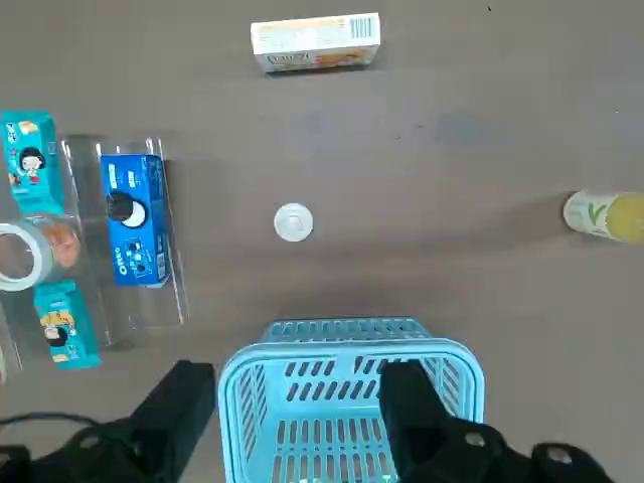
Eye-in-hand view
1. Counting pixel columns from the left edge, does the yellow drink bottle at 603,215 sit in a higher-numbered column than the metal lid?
Yes.
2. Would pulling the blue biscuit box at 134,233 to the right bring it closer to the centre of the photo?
Yes.
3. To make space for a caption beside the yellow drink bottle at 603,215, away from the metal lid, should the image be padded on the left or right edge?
Right.
